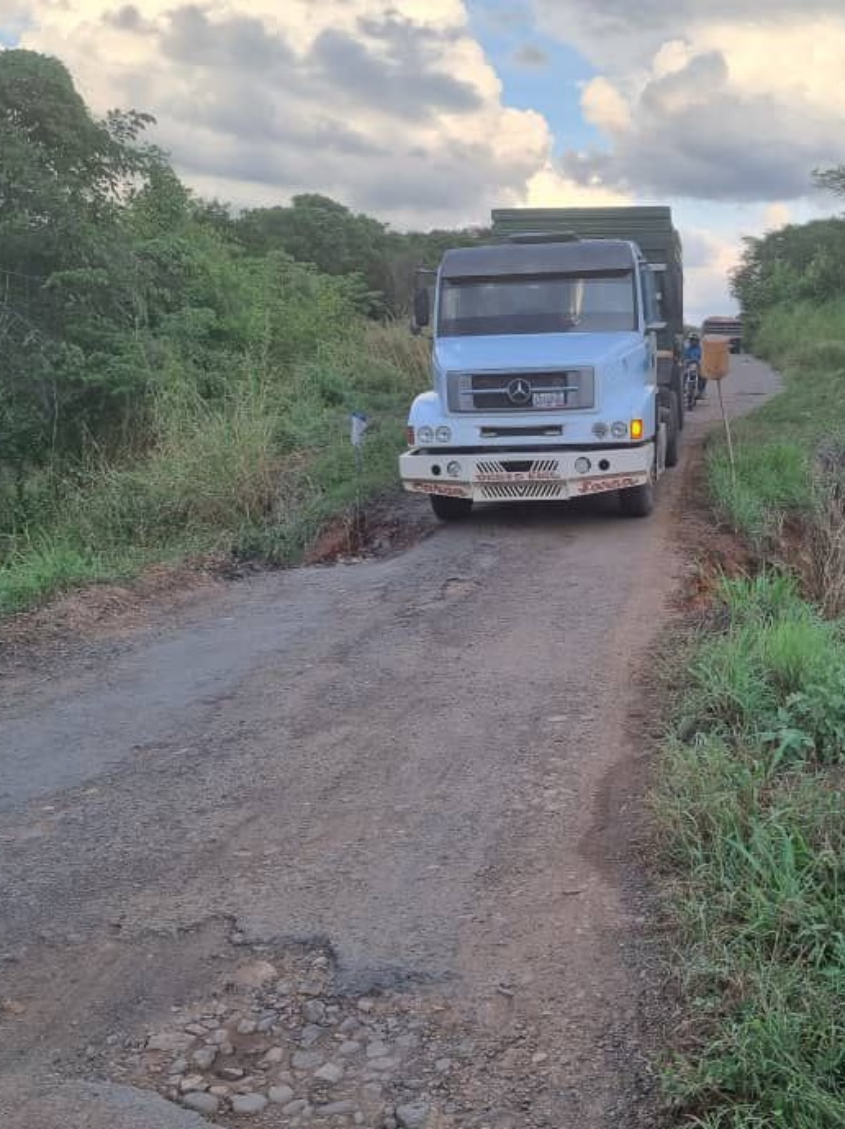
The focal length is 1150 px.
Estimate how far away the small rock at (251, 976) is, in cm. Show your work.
Endpoints: (231, 983), (276, 968)
Real size: about 15.6 cm
Size in pixels = sqrt((276 - 231)^2 + (983 - 968)^2) = 47 px
Depth = focal length * real size / size in pixels = 1150 * 15.6 / 47 = 381.7 cm
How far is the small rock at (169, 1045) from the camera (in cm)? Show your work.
Endpoints: (148, 1037), (190, 1047)
Real size: about 12.9 cm
Size in pixels = sqrt((190 - 148)^2 + (1047 - 1037)^2) = 43 px
Depth = focal length * real size / size in pixels = 1150 * 12.9 / 43 = 345.0 cm
